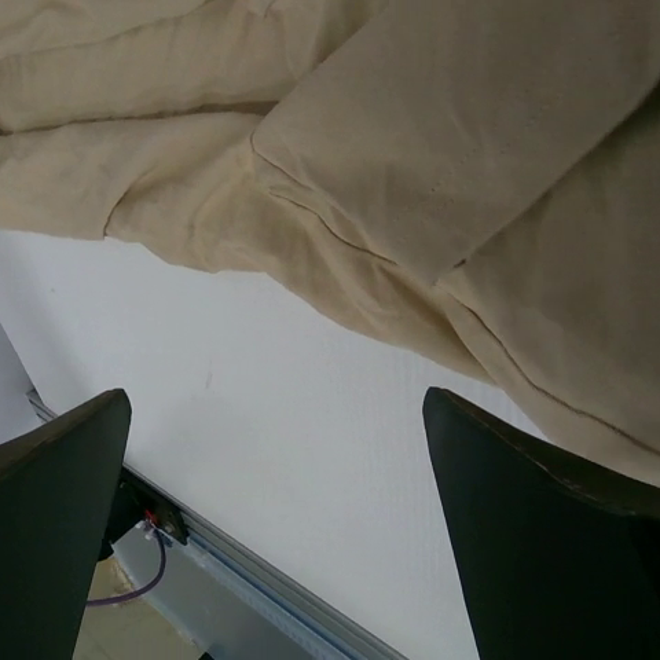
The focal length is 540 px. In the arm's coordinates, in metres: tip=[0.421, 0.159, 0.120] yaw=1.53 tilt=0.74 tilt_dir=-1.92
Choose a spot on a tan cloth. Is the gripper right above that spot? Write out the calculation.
Tan cloth: at (477, 179)
Going straight down, the gripper lands at: (420, 279)
Gap right in the picture ≈ 0.018 m
Gap up in the picture ≈ 0.048 m
Picture right, in the arm's axes = (cos(yaw), sin(yaw)) = (cos(1.53), sin(1.53)) = (0.041, 0.999)
Picture up, in the arm's axes = (-sin(yaw), cos(yaw)) = (-0.999, 0.041)
Move = gap right * picture right + gap up * picture up = 0.018 * (0.041, 0.999) + 0.048 * (-0.999, 0.041) = (-0.047, 0.020) m
Target = tip + move = (0.421, 0.159) + (-0.047, 0.020) = (0.374, 0.179) m
Length of the move = sqrt((-0.047)^2 + 0.020^2) = 0.051 m
Lined up (within 0.02 m)? 0.051 >= 0.02, so no
